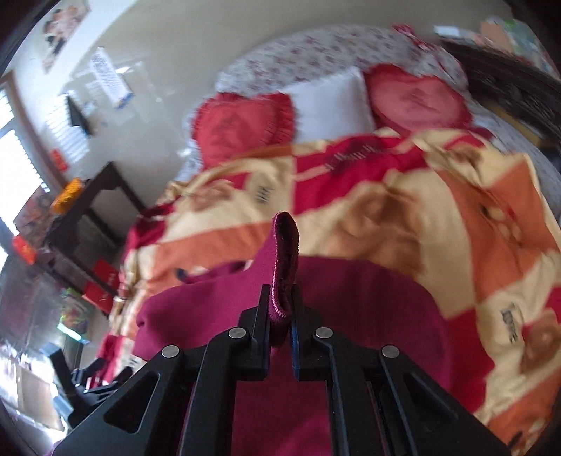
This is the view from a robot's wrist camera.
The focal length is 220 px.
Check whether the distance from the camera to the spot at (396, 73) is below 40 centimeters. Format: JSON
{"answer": false}
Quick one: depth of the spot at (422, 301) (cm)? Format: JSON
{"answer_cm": 18.1}
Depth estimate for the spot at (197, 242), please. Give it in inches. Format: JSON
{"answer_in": 14.9}
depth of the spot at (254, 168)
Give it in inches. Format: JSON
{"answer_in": 18.5}
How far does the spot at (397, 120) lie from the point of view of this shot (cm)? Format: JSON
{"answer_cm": 58.7}
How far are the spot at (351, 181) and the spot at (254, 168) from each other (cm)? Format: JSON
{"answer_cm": 22.9}
